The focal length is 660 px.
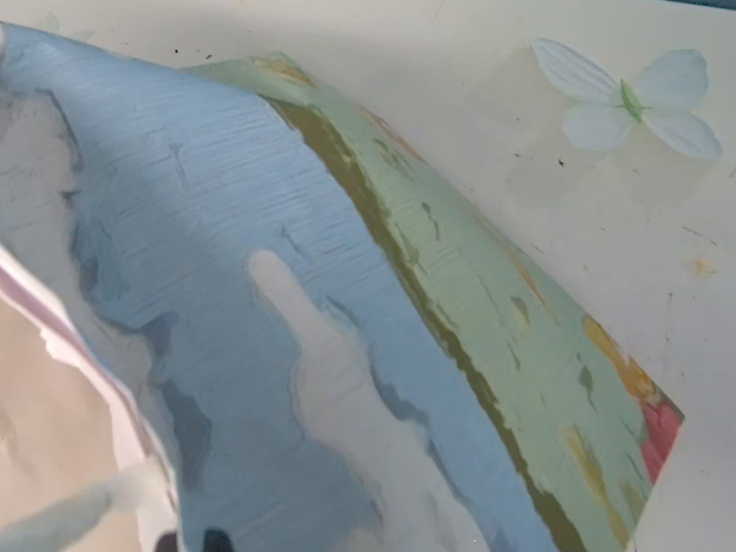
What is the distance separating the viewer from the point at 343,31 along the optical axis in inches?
17.14

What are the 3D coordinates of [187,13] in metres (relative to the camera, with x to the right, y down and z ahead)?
(-0.119, -0.164, 0.418)

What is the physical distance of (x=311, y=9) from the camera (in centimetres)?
43.7

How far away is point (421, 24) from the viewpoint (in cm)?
44.8

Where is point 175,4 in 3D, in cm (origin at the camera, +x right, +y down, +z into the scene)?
(-12.8, -17.1, 42.0)

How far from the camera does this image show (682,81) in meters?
0.467

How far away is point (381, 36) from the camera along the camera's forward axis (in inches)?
17.27

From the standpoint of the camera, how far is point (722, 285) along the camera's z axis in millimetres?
417

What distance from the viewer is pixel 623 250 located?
415mm

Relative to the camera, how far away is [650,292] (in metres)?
0.408

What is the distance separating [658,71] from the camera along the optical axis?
46.7cm

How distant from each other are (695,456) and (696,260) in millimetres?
100

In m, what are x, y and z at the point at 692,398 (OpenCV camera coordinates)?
(0.148, 0.051, 0.389)
